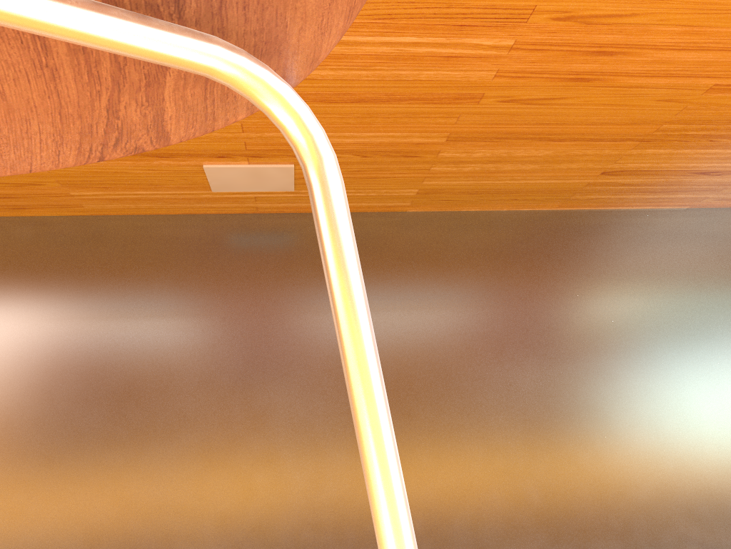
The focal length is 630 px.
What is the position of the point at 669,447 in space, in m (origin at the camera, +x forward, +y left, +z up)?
(1.00, -0.48, -0.27)

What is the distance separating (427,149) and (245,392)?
45 centimetres

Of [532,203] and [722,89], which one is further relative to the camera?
[532,203]

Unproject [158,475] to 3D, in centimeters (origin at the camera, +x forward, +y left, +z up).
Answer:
(91, 30, -29)

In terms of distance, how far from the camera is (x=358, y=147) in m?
0.78

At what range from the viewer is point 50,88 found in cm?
21

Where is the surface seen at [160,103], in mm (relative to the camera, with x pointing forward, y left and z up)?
(216, 70, 58)

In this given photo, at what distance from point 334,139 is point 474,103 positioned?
0.17 m

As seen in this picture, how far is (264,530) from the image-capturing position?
35.9 inches

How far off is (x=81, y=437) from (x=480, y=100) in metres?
0.72

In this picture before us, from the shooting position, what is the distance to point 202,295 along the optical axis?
0.97 metres

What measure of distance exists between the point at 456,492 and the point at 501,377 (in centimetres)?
19

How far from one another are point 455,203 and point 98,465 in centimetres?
66

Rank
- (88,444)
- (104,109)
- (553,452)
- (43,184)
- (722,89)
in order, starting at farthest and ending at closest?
(553,452) > (88,444) > (43,184) > (722,89) > (104,109)

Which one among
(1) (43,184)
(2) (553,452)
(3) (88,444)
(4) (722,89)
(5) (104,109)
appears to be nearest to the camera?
(5) (104,109)

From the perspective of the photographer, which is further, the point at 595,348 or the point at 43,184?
the point at 595,348

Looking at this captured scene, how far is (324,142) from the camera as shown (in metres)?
0.20

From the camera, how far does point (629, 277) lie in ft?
3.47

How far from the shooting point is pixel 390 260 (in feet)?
3.34

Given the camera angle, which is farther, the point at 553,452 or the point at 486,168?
the point at 553,452

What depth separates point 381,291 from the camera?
3.30 ft

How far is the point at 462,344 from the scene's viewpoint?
3.29ft

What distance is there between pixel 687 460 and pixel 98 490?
0.89 metres
